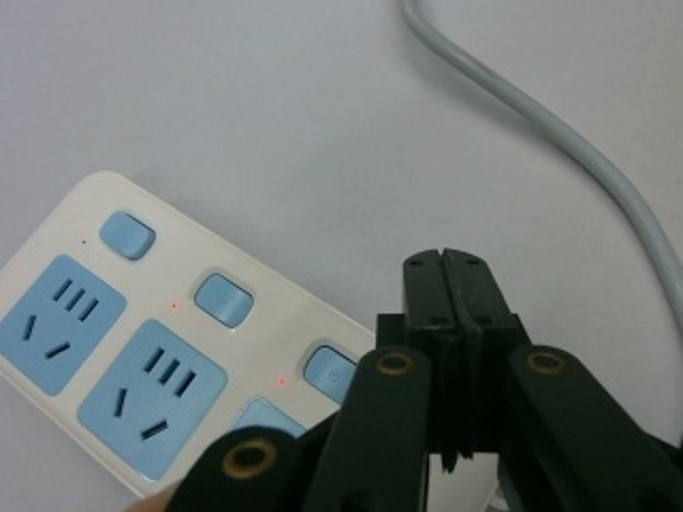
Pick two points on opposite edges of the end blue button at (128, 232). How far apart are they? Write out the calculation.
Real size ~ 1.1 cm
Edges: (117, 250), (137, 220)
Size in pixels = sqrt((137 - 117)**2 + (250 - 220)**2) = 36 px
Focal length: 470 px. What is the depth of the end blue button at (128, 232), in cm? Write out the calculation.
Depth = focal length * real size / size in pixels = 470 * 1.1 / 36 = 14.4 cm
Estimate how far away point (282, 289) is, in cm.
13.9
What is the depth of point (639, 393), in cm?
14.7
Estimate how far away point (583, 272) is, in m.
0.161
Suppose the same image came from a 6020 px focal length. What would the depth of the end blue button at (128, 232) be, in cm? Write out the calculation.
Depth = focal length * real size / size in pixels = 6020 * 1.1 / 36 = 183.9 cm
